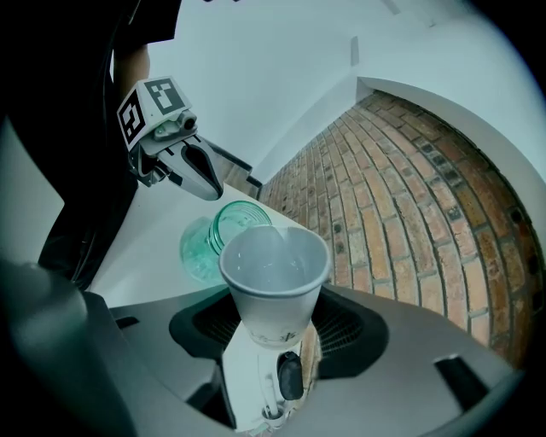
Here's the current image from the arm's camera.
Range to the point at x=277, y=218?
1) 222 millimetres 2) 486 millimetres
2
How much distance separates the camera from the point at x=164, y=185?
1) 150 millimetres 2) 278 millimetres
2
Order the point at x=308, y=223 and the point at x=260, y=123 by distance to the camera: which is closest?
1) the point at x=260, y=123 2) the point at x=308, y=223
2
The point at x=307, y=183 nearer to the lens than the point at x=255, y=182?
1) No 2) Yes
2
